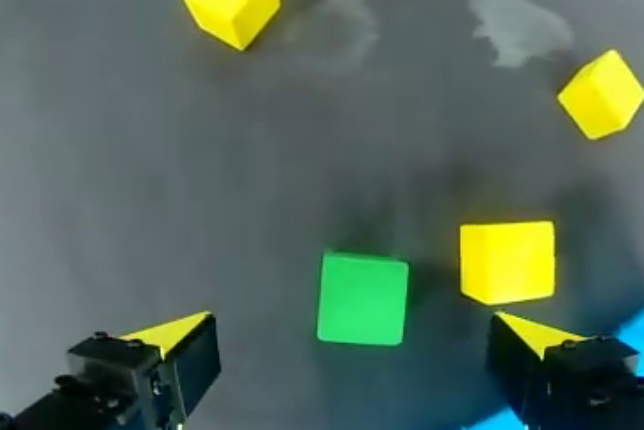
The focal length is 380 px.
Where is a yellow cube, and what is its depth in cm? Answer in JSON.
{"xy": [507, 263], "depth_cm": 12.8}
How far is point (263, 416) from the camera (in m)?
0.14
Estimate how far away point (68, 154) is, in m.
0.15
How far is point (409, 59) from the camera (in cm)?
16.4
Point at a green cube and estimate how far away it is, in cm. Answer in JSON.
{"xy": [364, 300], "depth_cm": 12.1}
